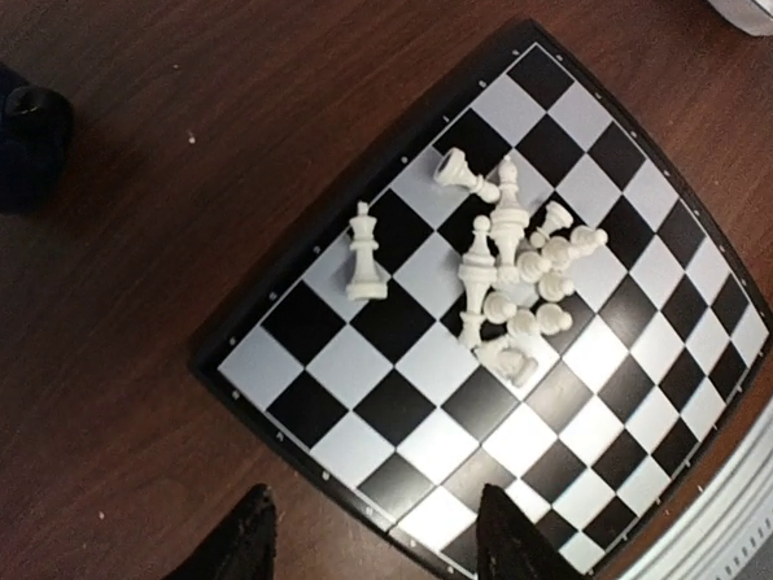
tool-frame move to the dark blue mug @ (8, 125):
18.9 centimetres to the left; 9.3 centimetres up; 11.4 centimetres forward
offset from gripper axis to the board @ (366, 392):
0.6 centimetres to the left; 5.3 centimetres down
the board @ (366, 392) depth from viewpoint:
21.5 centimetres
